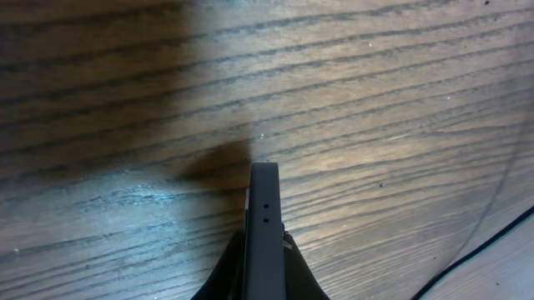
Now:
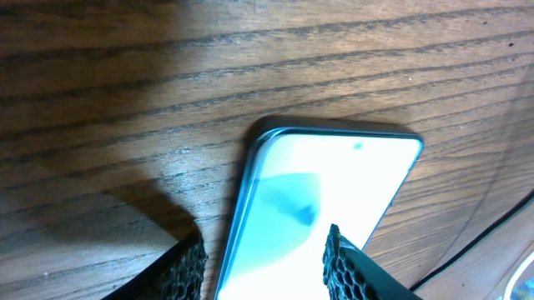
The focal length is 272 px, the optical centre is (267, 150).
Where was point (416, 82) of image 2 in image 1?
[379, 48]
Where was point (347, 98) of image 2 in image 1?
[300, 68]
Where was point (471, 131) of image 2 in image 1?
[461, 102]
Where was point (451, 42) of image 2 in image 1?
[412, 3]
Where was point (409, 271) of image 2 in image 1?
[422, 264]
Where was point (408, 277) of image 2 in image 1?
[423, 270]
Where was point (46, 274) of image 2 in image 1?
[16, 250]
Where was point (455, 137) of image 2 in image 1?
[442, 110]
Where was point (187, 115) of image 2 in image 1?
[129, 89]
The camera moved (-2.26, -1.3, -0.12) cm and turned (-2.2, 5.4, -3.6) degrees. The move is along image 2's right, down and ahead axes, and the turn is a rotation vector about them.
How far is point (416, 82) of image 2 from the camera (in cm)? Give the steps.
Match in image 1: (379, 48)
Lens distortion: small
Corrected for the turn = (379, 48) rotated by (2.2, -5.4, 3.6) degrees = (358, 46)
Disparity in x = 358 - 416 = -58 px
Pixels from centre = 358 - 267 = 91 px
Depth = (focal length * move right - pixels from centre * move ahead) / disparity = (272 * (-2.26) - 91 * (-0.12)) / (-58) = (-614.72 - (-10.92)) / (-58) = -603.8 / (-58) = 10.4 cm
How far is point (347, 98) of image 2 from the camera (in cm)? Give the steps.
Match in image 1: (300, 68)
Lens distortion: small
Corrected for the turn = (300, 68) rotated by (2.2, -5.4, 3.6) degrees = (280, 59)
Disparity in x = 280 - 347 = -67 px
Pixels from centre = 280 - 267 = 13 px
Depth = (focal length * move right - pixels from centre * move ahead) / disparity = (272 * (-2.26) - 13 * (-0.12)) / (-67) = (-614.72 - (-1.56)) / (-67) = -613.16 / (-67) = 9.2 cm
